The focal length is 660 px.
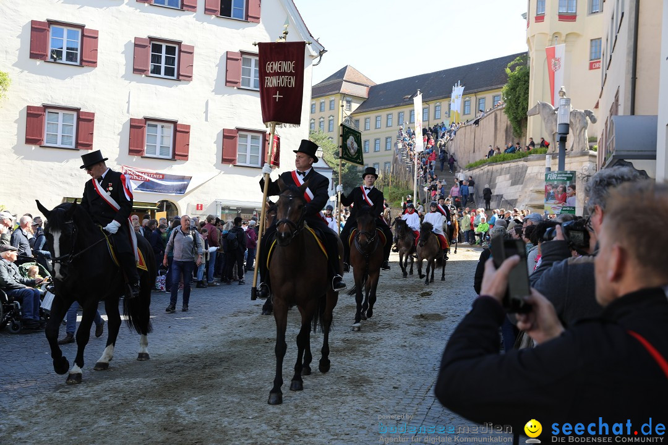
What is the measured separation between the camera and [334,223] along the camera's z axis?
72.0ft

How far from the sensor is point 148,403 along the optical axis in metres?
6.57

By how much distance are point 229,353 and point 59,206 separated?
3054 mm

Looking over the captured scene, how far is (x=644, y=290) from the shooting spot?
1864mm

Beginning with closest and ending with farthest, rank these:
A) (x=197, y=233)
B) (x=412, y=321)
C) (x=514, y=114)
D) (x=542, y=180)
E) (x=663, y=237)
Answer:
(x=663, y=237) → (x=412, y=321) → (x=197, y=233) → (x=542, y=180) → (x=514, y=114)

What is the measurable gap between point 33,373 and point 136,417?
2.64 meters

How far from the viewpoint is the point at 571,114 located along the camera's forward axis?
3497 centimetres

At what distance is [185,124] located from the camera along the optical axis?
29625mm

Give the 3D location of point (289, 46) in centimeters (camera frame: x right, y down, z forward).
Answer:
(-67, -269, 1005)

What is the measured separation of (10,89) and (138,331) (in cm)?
2179

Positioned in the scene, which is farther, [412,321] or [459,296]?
[459,296]

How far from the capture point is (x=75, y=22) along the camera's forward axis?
27859mm

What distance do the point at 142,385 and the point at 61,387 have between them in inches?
34.6

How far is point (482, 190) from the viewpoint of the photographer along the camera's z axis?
42.5 m

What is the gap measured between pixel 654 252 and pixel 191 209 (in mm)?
28829

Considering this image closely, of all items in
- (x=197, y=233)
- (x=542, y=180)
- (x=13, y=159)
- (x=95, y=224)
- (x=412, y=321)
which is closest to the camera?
(x=95, y=224)

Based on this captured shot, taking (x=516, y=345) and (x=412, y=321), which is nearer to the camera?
(x=516, y=345)

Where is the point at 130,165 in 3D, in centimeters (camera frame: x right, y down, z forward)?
(-889, -247, 2880)

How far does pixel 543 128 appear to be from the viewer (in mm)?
46656

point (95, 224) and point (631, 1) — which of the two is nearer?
point (95, 224)

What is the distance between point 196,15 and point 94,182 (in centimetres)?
2372

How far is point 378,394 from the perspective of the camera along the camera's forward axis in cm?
693

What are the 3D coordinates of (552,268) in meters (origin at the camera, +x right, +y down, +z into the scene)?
(1.12, 0.24, 3.39)
